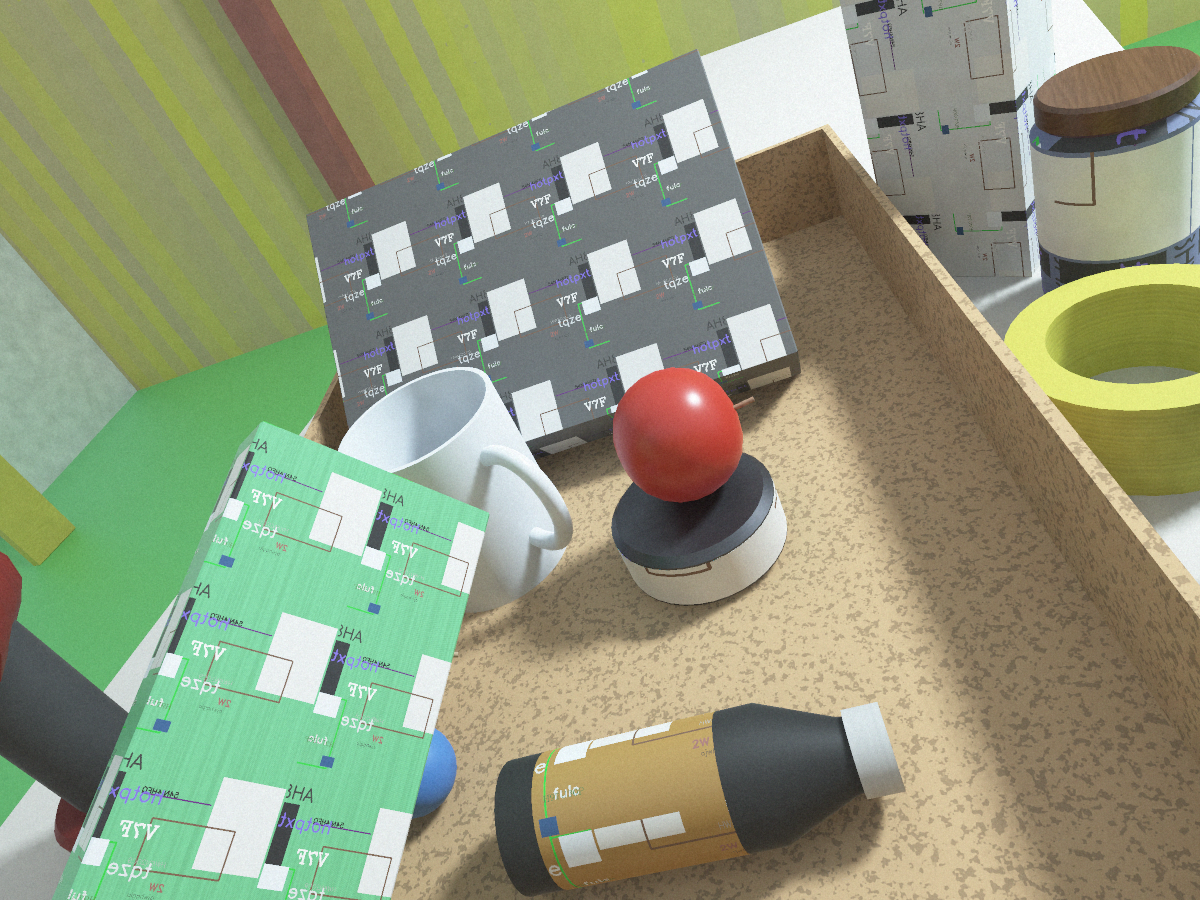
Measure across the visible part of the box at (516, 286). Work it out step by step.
Physical size ≈ 28.5 cm
Edges: (332, 348), (750, 210)
Size in the image = √((750 − 332)² + (348 − 210)²) = 440 px
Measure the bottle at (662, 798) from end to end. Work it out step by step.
Physical size ≈ 14.1 cm
Edges: (497, 836), (891, 746)
Size in the image = √((891 − 497)² + (836 − 746)²) = 404 px
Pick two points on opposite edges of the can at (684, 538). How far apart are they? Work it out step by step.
Physical size ≈ 8.1 cm
Edges: (621, 556), (783, 512)
Size in the image = √((783 − 621)² + (556 − 512)²) = 168 px
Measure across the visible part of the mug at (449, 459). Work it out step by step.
Physical size ≈ 13.7 cm
Edges: (394, 390), (544, 578)
Size in the image = √((544 − 394)² + (578 − 390)²) = 241 px
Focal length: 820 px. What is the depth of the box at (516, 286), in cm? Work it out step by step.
Distance = focal length × physical size ÷ size in the image = 820 × 28.5 ÷ 440 = 53.1 cm
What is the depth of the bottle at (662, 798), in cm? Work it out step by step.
Distance = focal length × physical size ÷ size in the image = 820 × 14.1 ÷ 404 = 28.6 cm
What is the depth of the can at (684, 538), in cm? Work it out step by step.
Distance = focal length × physical size ÷ size in the image = 820 × 8.1 ÷ 168 = 39.5 cm
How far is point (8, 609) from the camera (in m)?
0.366
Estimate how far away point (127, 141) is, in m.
2.966
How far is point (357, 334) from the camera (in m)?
0.547
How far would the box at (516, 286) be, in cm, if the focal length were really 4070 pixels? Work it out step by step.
Distance = focal length × physical size ÷ size in the image = 4070 × 28.5 ÷ 440 = 263.6 cm
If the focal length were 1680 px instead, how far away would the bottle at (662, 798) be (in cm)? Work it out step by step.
Distance = focal length × physical size ÷ size in the image = 1680 × 14.1 ÷ 404 = 58.6 cm
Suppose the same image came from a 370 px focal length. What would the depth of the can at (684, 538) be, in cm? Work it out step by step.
Distance = focal length × physical size ÷ size in the image = 370 × 8.1 ÷ 168 = 17.8 cm
